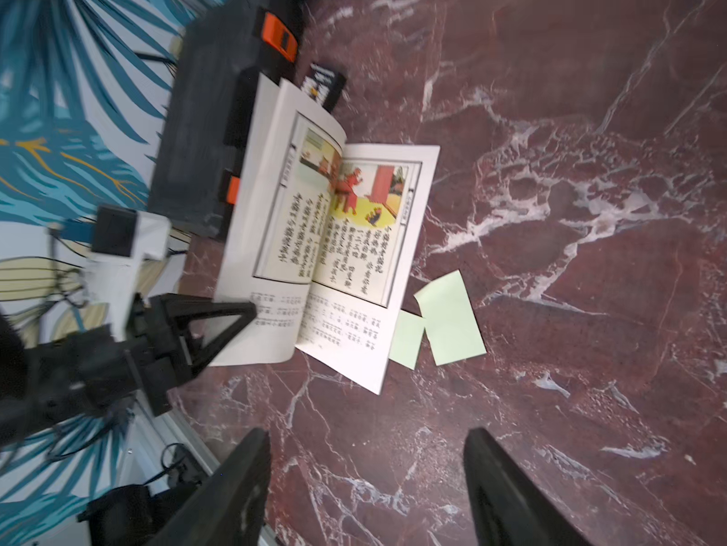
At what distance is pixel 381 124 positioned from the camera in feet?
1.243

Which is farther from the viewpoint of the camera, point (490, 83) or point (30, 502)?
point (30, 502)

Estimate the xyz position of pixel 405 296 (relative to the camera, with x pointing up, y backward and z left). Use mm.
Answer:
(-23, -333, -46)

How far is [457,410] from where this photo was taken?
0.956 ft

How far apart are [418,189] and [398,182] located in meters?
0.028

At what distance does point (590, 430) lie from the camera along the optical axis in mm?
234

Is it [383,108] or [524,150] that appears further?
[383,108]

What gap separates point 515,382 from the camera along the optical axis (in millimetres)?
266

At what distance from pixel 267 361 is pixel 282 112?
0.792ft

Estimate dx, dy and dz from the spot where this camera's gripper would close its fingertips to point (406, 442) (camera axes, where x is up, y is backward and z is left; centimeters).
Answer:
(-11.3, -22.1, -4.3)

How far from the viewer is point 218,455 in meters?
0.495

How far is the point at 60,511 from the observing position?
62.2 centimetres

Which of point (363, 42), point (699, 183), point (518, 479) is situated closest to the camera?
point (518, 479)

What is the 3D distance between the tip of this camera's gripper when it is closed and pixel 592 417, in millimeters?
228

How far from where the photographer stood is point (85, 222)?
54.3cm

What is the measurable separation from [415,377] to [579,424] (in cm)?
14.0

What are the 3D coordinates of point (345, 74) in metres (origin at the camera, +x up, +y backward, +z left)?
(0.259, -0.425, 0.025)

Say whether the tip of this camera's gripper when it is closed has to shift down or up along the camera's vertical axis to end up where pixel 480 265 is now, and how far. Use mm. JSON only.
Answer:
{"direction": "up", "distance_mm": 56}

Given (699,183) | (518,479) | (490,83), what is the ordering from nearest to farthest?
1. (518,479)
2. (699,183)
3. (490,83)

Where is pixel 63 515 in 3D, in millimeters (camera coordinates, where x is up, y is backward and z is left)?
(-455, -627, 605)

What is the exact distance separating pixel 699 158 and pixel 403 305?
253 millimetres

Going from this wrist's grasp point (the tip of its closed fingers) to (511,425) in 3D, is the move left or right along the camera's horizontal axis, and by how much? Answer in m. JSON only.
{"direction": "right", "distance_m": 0.126}

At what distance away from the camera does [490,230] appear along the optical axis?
0.955 ft

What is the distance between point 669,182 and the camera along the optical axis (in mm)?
221

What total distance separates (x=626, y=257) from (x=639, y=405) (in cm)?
10.0

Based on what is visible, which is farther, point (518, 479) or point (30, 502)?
point (30, 502)

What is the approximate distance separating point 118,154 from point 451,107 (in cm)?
59.0
